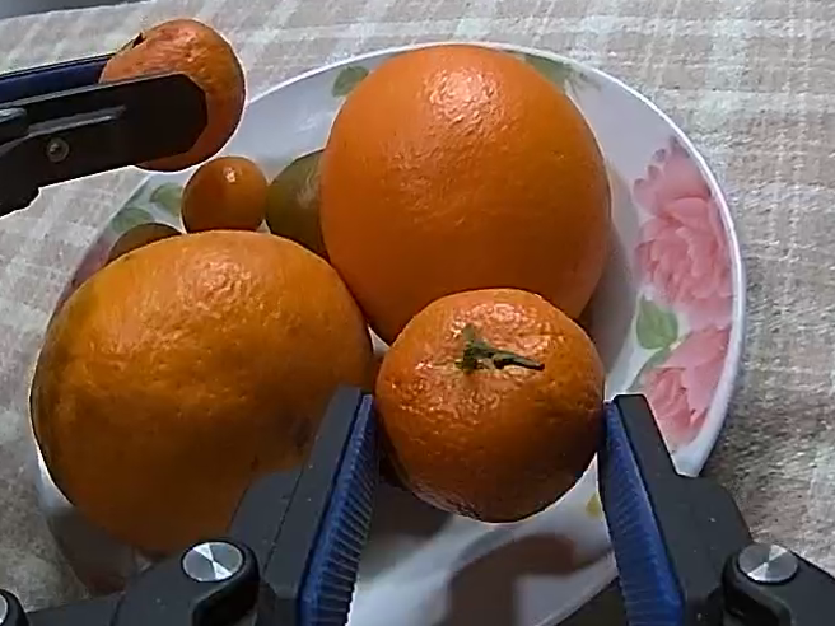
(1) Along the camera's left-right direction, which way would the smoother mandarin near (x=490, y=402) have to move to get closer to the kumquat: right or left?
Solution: left
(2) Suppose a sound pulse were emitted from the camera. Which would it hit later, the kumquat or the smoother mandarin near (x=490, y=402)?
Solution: the kumquat
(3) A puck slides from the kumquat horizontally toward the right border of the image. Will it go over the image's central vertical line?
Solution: yes
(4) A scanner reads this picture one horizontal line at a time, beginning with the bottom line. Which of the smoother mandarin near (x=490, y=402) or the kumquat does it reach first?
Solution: the smoother mandarin
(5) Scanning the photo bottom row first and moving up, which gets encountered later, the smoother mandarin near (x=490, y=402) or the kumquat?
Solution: the kumquat
